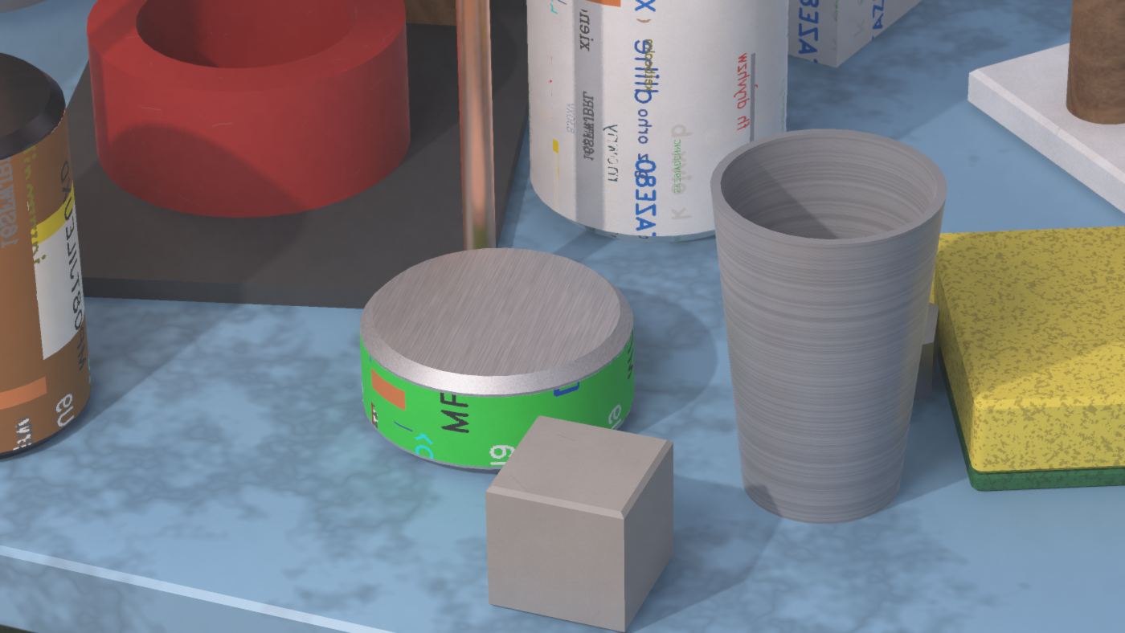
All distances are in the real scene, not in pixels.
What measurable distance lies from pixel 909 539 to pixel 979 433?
39 millimetres

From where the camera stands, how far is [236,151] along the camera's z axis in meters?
1.286

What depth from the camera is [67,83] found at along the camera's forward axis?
140.1 centimetres

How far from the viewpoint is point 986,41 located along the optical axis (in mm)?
1419

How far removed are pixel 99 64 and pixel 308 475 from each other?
0.199m

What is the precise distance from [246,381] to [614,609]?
181mm

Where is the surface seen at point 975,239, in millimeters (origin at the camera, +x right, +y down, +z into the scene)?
(132, -25, 1231)

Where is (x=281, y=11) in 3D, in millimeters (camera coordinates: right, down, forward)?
(-99, -108, 1361)

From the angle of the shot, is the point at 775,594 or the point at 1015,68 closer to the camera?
the point at 775,594

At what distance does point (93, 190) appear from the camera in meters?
1.316

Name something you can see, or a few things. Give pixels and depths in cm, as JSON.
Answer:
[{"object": "can", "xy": [493, 353], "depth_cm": 117.0}]

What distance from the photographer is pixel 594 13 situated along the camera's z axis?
125.1 centimetres

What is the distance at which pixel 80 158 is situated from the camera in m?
1.336

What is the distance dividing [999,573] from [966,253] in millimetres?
135

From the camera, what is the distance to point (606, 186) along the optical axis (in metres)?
1.282

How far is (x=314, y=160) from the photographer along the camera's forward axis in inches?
50.96

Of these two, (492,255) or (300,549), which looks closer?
(300,549)

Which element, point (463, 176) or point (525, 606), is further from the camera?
point (463, 176)
